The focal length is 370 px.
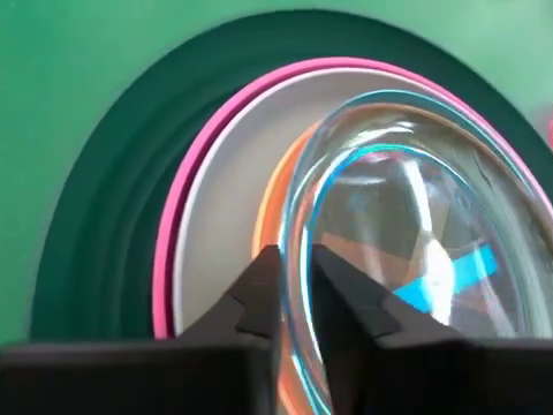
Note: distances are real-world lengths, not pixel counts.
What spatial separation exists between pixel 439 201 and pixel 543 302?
0.216 ft

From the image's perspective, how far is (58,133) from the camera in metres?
0.151

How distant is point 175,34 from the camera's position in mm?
191

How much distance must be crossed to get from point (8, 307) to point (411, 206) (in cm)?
16.0

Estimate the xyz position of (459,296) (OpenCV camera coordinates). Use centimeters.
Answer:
(7.6, 3.7, 16.0)

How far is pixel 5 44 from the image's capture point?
155 mm

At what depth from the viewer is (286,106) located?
146 mm

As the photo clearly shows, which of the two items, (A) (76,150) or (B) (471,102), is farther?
(B) (471,102)

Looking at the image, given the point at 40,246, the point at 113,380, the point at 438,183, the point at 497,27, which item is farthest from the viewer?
the point at 497,27

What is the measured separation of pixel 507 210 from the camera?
7.20 inches

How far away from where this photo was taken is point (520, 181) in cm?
18.4

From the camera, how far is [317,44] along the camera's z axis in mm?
163

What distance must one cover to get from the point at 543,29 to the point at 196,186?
0.382 metres

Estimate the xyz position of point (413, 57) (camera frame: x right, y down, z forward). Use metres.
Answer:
(0.065, -0.072, 0.182)

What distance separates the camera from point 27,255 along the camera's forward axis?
131mm

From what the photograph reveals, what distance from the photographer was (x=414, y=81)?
6.70 inches

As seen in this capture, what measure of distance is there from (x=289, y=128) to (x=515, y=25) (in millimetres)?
301

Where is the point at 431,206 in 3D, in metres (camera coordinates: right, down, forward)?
(0.068, 0.000, 0.167)

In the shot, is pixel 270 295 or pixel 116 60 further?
pixel 116 60

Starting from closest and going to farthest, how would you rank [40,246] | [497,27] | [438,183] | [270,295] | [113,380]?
1. [113,380]
2. [270,295]
3. [40,246]
4. [438,183]
5. [497,27]

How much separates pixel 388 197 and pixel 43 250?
0.136 m

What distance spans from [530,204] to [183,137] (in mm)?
164

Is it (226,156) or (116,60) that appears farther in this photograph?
(116,60)
